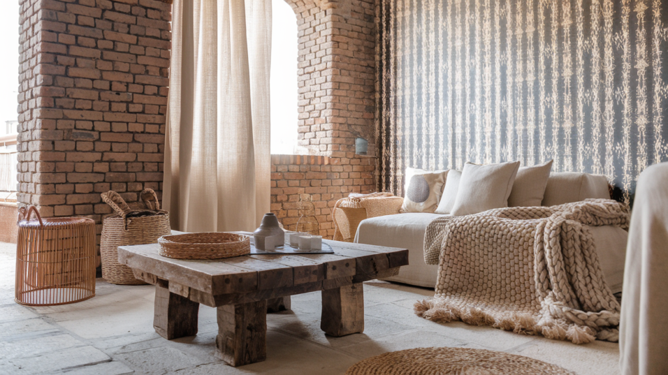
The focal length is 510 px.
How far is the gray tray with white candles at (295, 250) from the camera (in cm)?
223.8
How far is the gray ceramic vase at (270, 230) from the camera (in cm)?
232.4
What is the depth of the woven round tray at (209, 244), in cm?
204.9
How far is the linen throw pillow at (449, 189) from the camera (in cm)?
388.9
